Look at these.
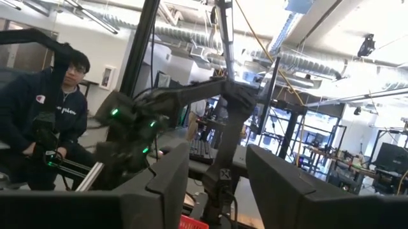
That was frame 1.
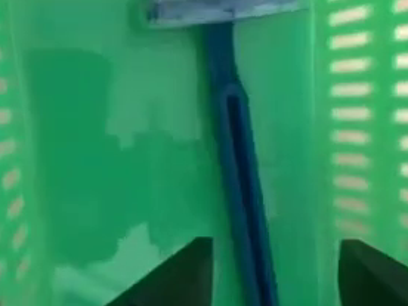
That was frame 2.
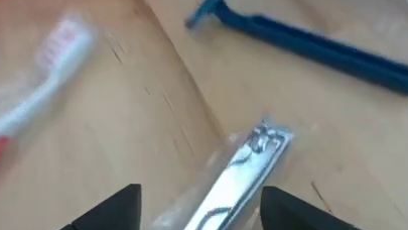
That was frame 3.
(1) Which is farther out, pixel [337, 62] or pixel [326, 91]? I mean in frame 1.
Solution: pixel [326, 91]
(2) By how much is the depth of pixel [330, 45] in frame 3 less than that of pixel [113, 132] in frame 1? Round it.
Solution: 26 centimeters
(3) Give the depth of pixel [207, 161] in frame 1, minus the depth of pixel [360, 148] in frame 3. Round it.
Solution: 92 centimeters
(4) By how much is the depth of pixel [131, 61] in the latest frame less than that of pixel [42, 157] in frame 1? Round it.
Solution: 50 centimeters
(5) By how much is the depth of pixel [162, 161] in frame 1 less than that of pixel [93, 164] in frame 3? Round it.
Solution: 7 centimeters
